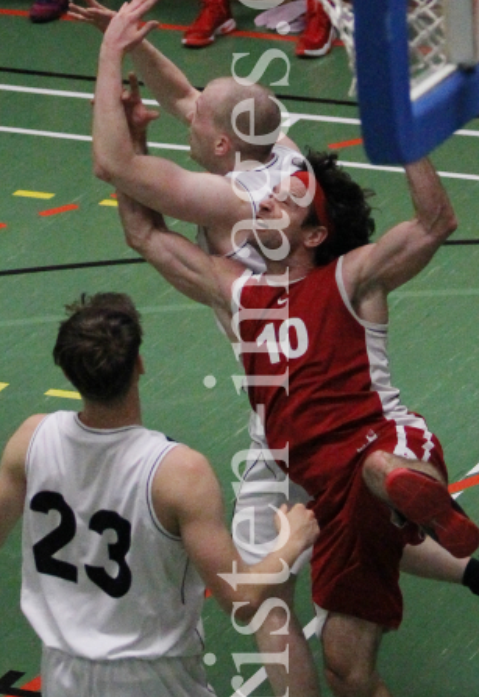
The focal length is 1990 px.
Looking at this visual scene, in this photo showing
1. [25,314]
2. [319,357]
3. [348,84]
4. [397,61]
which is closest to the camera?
[397,61]

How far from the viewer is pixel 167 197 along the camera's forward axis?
601cm

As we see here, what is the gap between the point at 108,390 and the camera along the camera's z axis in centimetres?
477

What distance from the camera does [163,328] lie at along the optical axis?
9.18m

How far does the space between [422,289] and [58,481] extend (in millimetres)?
4743

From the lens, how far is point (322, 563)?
5.79 meters

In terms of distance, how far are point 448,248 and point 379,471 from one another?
4.45m

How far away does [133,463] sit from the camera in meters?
4.78

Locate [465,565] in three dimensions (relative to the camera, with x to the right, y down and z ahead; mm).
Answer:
(725, 695, 6419)

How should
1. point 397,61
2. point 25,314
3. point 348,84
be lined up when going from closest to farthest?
point 397,61
point 25,314
point 348,84

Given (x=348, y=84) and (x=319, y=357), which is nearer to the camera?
(x=319, y=357)

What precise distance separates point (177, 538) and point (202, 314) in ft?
15.0

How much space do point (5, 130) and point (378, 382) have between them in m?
6.04

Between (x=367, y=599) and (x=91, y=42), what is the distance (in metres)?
7.71

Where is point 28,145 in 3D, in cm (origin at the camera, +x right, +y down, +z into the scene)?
(-120, -115, 1128)

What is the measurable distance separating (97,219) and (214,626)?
147 inches

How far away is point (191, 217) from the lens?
6.12 m

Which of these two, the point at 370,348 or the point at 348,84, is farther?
the point at 348,84

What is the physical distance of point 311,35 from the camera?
485 inches

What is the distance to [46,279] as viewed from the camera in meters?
9.66

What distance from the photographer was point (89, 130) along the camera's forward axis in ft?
37.3

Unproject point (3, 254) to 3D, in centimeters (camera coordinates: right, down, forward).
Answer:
(-118, -47, 997)

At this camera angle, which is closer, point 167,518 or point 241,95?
point 167,518
